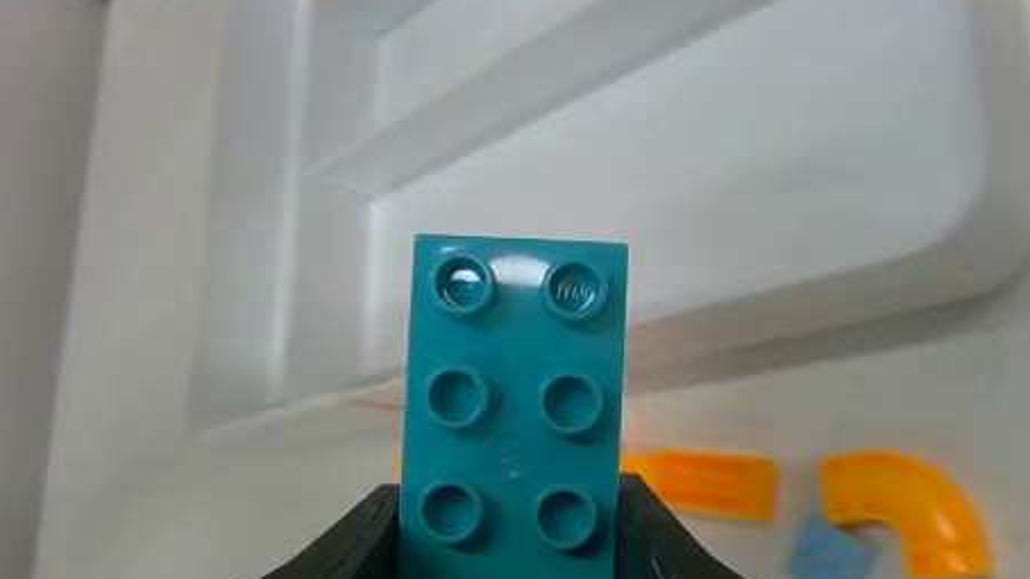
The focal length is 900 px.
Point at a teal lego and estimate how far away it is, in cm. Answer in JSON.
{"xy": [516, 350], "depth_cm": 12.8}
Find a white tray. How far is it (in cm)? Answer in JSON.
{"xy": [731, 55], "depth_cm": 25.9}
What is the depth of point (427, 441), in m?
0.127
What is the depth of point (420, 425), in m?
0.127
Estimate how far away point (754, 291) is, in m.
0.201
